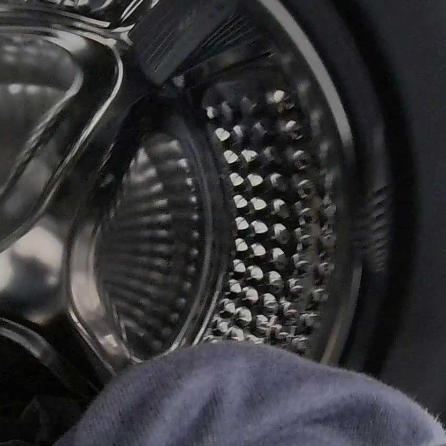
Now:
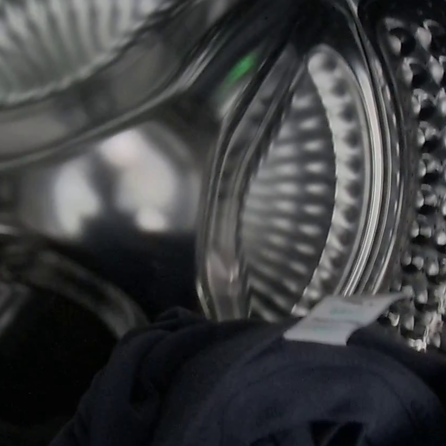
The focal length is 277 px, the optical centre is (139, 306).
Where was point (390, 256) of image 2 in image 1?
[219, 271]
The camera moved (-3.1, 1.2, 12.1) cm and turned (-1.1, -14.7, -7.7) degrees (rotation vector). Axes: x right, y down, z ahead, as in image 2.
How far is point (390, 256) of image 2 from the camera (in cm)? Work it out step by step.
Match in image 1: (219, 271)
Lens distortion: too large to triangulate
Depth ≈ 19.7 cm
